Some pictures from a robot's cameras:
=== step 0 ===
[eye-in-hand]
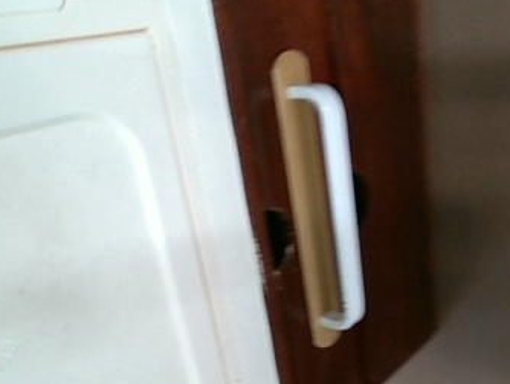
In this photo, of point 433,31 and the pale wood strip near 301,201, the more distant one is point 433,31.
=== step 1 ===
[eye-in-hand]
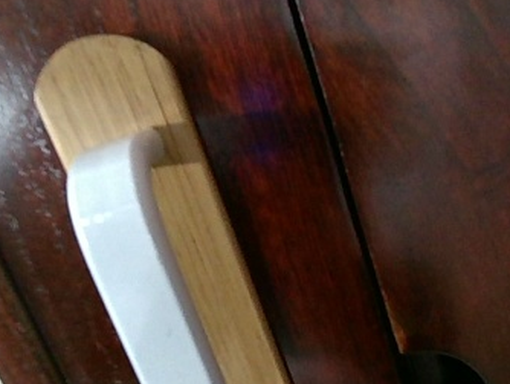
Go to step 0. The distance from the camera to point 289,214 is 39.2cm.
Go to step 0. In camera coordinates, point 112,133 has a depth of 30.0cm.
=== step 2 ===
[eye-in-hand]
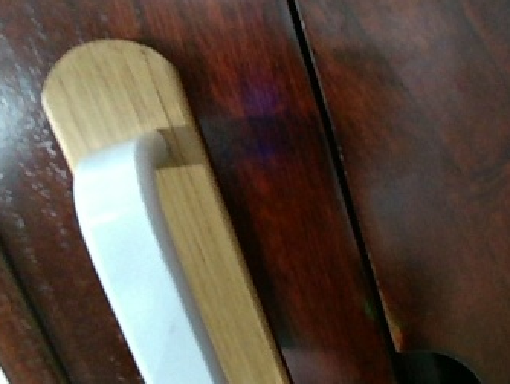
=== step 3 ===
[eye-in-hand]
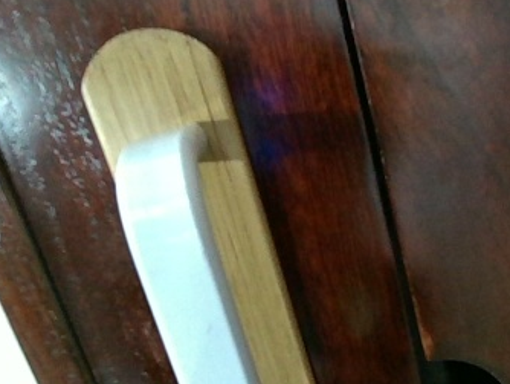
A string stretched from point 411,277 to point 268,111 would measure 5.1cm.
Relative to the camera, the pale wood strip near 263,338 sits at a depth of 13.6cm.
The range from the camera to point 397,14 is 12.8cm.
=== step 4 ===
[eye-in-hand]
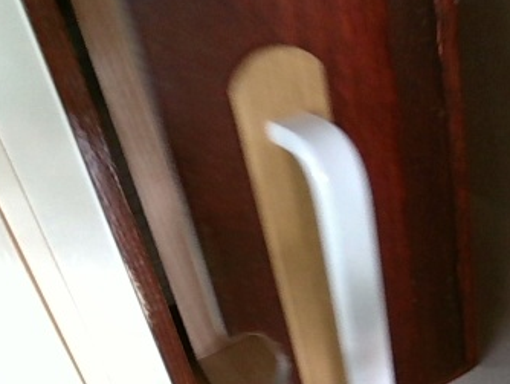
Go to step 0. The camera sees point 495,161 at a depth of 45.9cm.
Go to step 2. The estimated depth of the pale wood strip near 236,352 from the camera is 14.0cm.
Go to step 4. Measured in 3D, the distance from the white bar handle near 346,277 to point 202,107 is 6.6cm.
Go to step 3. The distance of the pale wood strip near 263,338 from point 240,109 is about 5.2cm.
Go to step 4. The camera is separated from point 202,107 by 18.0cm.
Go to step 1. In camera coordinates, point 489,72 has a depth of 12.9cm.
